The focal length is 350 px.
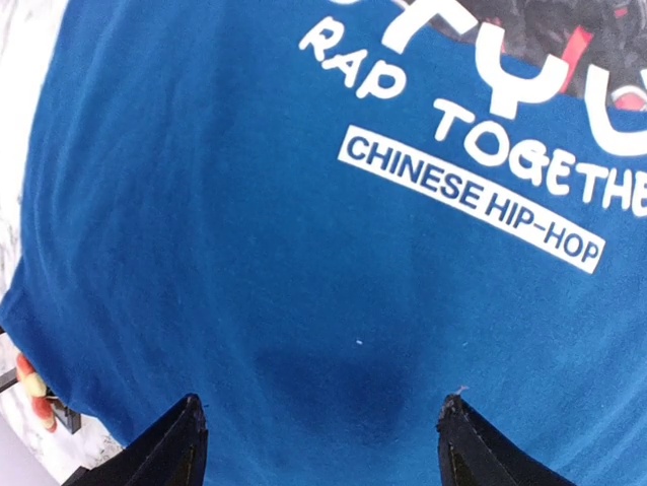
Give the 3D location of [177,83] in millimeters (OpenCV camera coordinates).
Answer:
(-58, -63, 119)

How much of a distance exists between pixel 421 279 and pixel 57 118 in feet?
0.662

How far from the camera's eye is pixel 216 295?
0.131 meters

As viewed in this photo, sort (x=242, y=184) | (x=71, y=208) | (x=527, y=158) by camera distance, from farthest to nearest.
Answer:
(x=71, y=208) > (x=242, y=184) > (x=527, y=158)

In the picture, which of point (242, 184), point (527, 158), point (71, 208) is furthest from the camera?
point (71, 208)

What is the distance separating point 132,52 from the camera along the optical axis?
123 mm

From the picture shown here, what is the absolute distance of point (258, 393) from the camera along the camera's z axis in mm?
134

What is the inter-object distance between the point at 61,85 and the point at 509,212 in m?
0.224

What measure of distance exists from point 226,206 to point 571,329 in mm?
131

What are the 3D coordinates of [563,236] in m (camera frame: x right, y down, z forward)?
(0.076, -0.002, 0.092)

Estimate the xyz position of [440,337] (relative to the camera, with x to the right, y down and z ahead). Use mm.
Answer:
(39, 32, 109)

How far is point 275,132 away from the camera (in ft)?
0.368

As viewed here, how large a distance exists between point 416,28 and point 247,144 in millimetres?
69

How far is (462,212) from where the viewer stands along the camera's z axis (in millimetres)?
100

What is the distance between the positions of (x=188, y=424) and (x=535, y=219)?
0.388 feet

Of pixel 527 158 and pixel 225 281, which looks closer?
pixel 527 158

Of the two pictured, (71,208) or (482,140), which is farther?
(71,208)

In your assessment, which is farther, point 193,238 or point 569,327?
point 193,238

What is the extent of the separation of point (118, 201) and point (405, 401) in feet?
0.483

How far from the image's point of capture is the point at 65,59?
13.9 centimetres

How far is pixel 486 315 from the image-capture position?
0.104m

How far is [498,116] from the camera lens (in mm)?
91

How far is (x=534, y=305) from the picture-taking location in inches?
3.87
